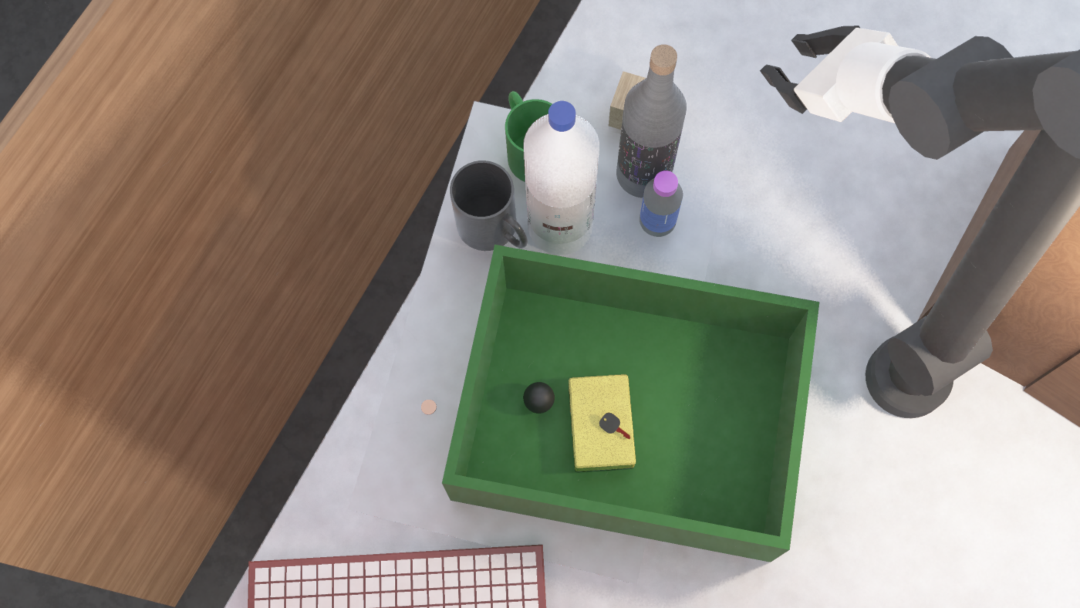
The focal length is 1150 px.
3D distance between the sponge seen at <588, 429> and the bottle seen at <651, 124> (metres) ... 0.38
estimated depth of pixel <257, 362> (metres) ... 2.01
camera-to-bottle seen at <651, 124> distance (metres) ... 1.38
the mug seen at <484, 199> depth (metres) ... 1.56
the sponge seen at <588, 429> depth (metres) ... 1.42
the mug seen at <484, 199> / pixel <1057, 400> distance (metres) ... 0.78
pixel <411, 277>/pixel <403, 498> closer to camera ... pixel <403, 498>
